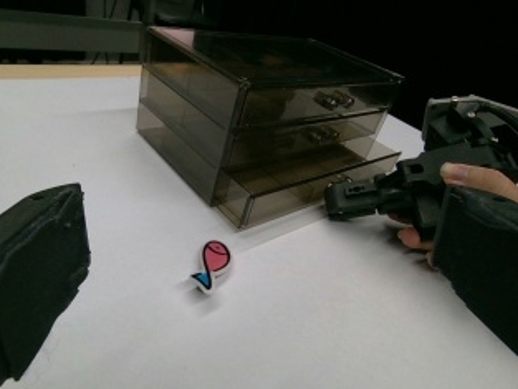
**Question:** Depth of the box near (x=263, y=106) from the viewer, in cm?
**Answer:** 26.1 cm.

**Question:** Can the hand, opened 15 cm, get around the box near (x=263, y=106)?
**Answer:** No

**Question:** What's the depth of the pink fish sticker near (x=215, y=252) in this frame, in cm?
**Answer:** That's 24.6 cm.

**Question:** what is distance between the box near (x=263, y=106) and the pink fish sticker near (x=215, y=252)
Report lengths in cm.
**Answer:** About 11.0 cm apart.

